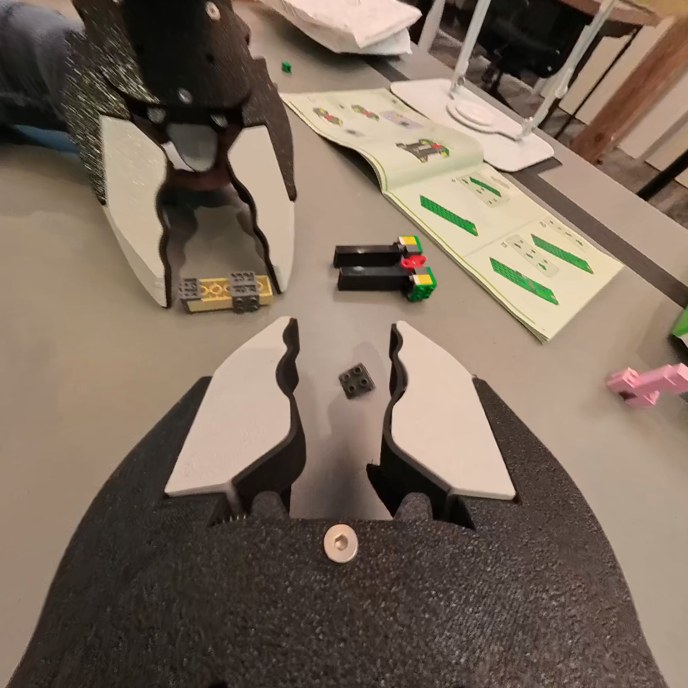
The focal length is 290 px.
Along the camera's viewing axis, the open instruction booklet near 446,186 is 312 mm out.
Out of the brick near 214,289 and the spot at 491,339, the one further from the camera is the spot at 491,339.
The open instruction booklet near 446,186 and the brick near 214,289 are 272 mm apart.
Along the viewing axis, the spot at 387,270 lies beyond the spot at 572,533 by 150 mm.
